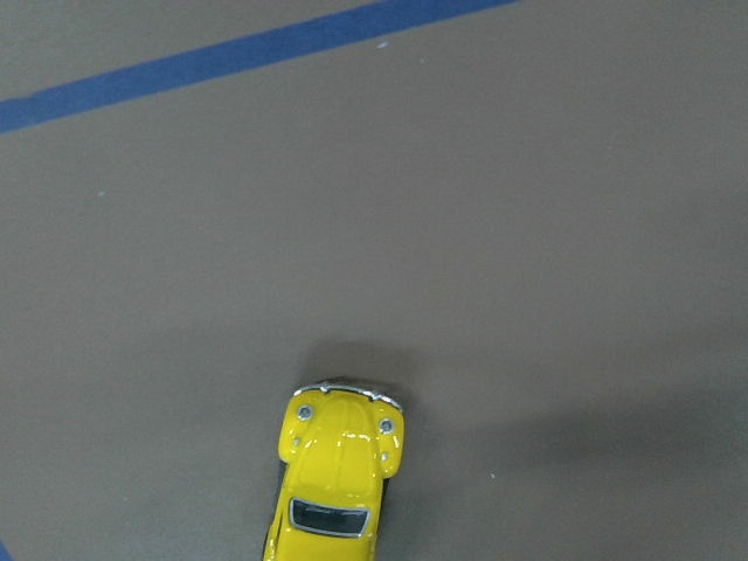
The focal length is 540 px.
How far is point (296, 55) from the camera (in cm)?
18.2
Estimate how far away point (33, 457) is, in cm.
23.7
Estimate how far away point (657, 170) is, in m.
0.195
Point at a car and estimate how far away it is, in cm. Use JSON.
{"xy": [341, 441], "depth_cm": 20.5}
